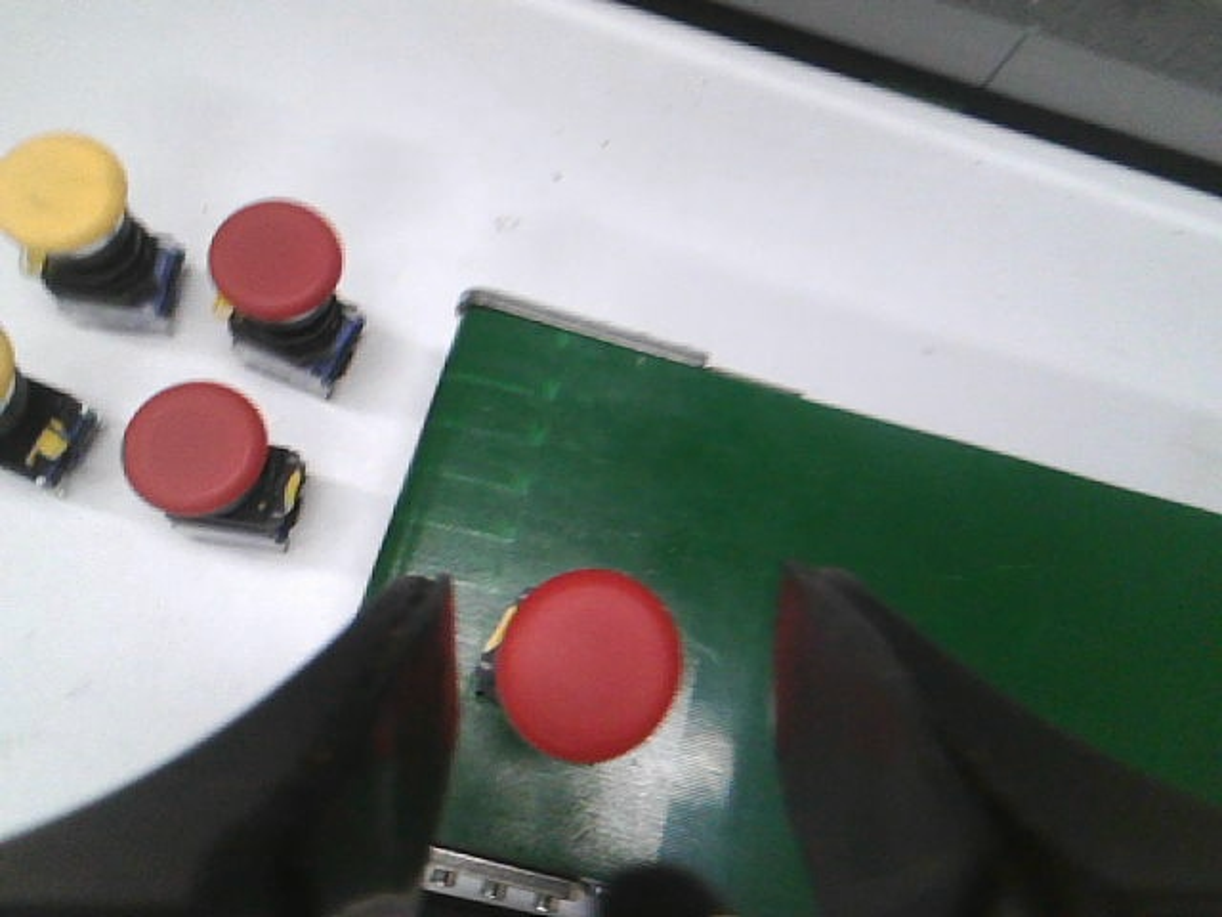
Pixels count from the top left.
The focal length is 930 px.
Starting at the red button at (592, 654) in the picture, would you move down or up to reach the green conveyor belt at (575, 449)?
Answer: Up
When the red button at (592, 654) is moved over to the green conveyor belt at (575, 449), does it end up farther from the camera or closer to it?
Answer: Farther
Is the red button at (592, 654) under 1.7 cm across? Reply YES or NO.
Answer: NO
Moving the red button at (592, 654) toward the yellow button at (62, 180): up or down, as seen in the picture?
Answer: Up
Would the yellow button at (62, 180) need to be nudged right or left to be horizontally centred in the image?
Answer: Right
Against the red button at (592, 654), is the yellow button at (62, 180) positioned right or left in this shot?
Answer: Left
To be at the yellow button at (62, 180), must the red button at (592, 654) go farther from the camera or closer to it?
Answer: Farther
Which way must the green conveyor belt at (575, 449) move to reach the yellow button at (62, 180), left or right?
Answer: Left
